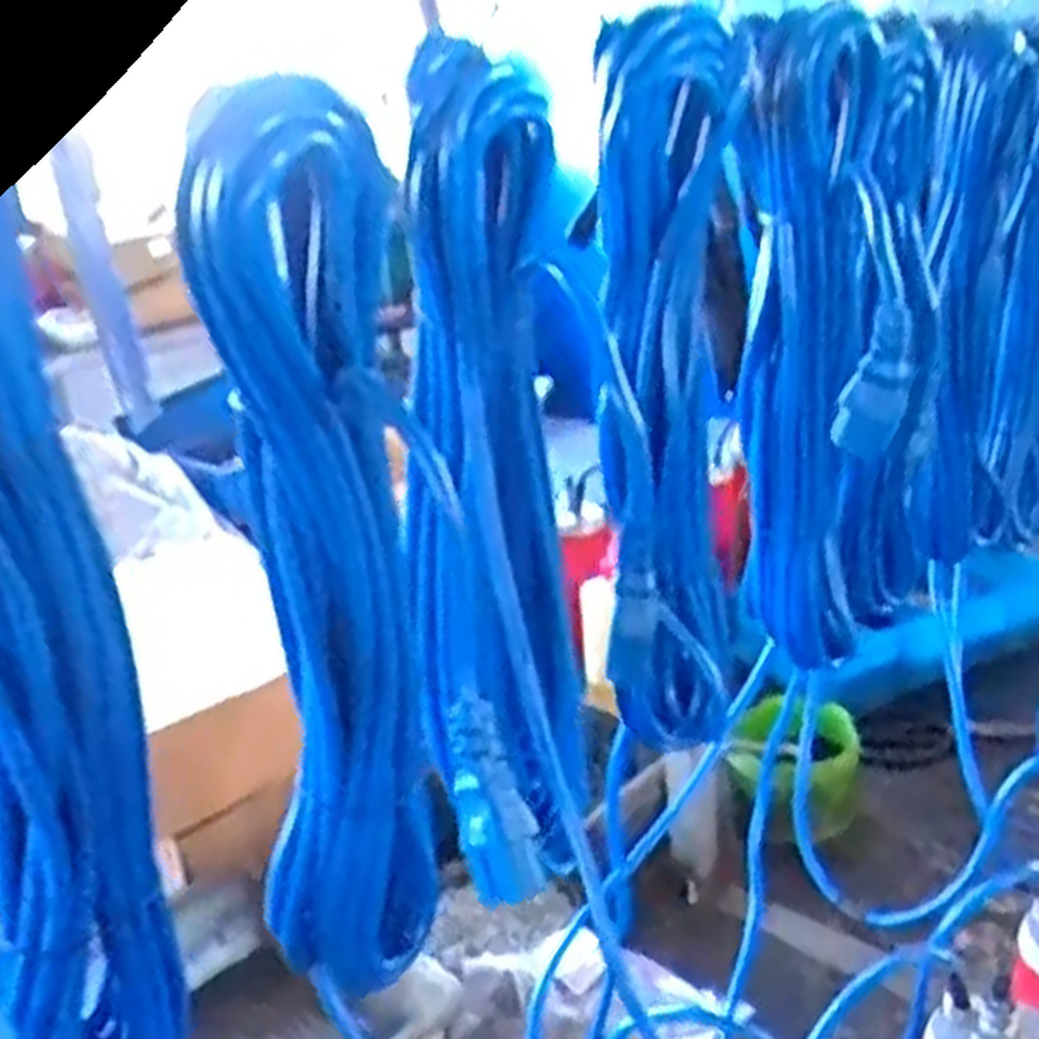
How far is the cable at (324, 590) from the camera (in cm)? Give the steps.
Opposite edges: (278, 73), (347, 995)
Actual span ≈ 32.5 cm
Span in the image = √((347 − 278)² + (995 − 73)²) = 925 px
Focal length ≈ 1270 px
Depth = focal length × actual span ÷ span in the image = 1270 × 32.5 ÷ 925 = 44.6 cm
